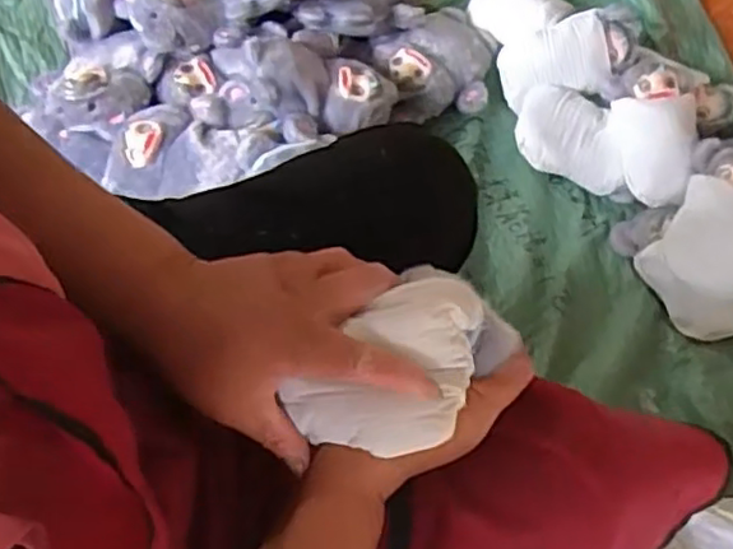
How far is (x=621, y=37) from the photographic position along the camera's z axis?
98.3 centimetres

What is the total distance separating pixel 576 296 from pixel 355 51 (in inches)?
16.92

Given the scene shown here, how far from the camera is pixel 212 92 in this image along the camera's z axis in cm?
94.9

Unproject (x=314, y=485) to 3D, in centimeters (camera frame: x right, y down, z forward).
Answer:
(-2.7, 11.1, 40.7)

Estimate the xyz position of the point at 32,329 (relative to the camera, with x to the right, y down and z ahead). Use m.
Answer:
(-0.124, 0.020, 0.290)

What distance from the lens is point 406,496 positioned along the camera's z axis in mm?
437

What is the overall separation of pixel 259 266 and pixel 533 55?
2.277ft

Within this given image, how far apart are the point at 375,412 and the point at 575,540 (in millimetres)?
142

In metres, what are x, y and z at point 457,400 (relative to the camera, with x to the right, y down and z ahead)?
(0.047, 0.066, 0.402)

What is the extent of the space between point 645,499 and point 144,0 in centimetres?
80.8

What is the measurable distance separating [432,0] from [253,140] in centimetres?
37.5

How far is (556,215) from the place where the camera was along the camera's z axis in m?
0.987

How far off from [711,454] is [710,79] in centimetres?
66.8

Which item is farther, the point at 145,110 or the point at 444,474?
the point at 145,110

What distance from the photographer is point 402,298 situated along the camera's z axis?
400 millimetres

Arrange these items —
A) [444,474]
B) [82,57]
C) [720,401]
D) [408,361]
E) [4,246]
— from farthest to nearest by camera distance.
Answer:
[82,57], [720,401], [444,474], [408,361], [4,246]

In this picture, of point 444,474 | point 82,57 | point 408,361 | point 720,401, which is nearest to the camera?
point 408,361

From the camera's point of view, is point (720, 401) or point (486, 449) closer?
point (486, 449)

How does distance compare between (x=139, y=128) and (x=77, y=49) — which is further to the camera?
(x=77, y=49)

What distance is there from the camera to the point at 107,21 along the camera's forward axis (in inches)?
38.69

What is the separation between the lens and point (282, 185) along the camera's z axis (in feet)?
1.819

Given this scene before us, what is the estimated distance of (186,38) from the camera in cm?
97.2

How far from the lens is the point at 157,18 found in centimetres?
94.7
